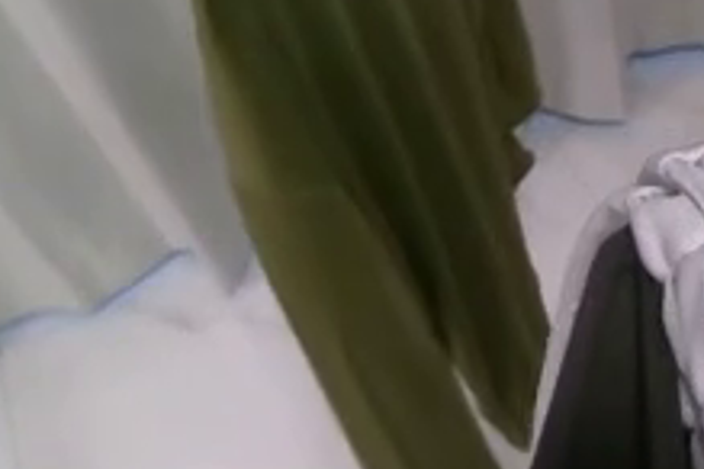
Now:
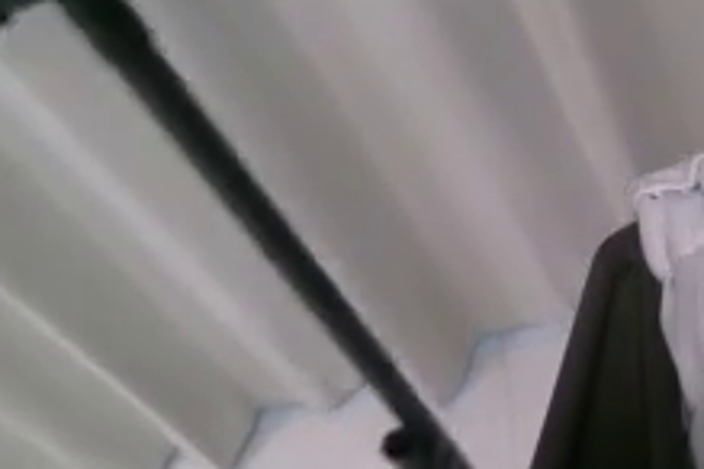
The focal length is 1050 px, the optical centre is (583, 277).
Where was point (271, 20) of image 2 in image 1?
out of view
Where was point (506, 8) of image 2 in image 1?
out of view
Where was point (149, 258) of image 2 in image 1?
out of view
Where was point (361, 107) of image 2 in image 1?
out of view
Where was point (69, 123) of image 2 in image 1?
out of view
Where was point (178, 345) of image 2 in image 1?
out of view
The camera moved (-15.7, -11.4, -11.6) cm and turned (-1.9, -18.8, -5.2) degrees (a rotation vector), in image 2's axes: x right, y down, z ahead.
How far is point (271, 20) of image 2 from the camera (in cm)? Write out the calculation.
Match in image 1: out of view, so can't triangulate
Depth by eye ~ 116.5 cm
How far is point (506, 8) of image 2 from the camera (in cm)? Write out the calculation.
Match in image 1: out of view, so can't triangulate
Depth by eye ~ 120.8 cm
